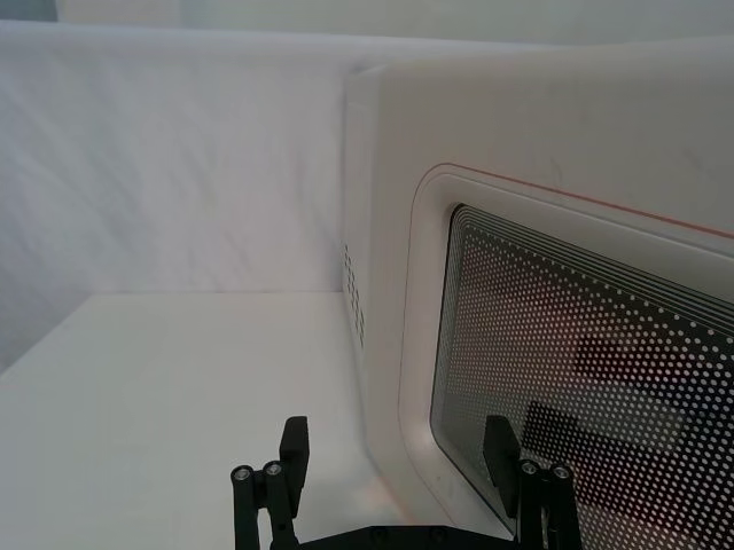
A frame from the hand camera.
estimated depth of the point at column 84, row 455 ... 31.4 cm
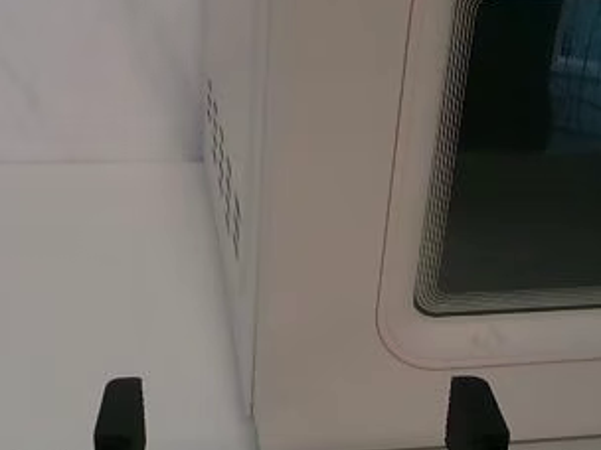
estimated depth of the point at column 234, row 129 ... 34.5 cm
